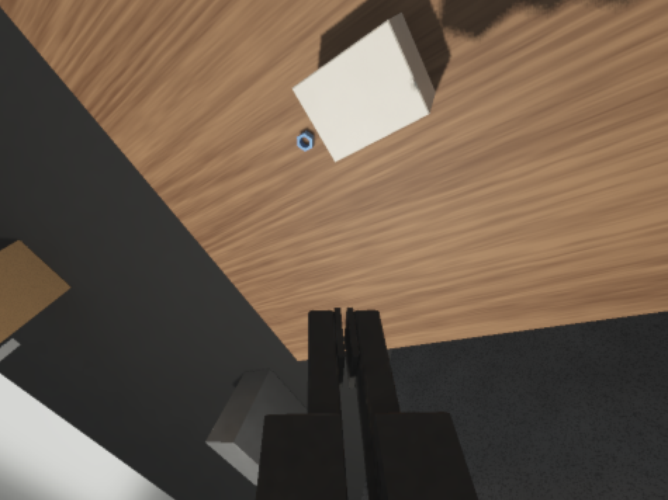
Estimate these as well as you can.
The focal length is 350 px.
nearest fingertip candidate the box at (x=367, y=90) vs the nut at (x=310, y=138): The box.
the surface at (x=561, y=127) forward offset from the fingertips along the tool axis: 5.5 inches.
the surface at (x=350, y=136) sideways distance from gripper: Right by 0.6 inches.
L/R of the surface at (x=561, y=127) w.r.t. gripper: Right.
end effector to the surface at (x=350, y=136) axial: 5.3 inches.
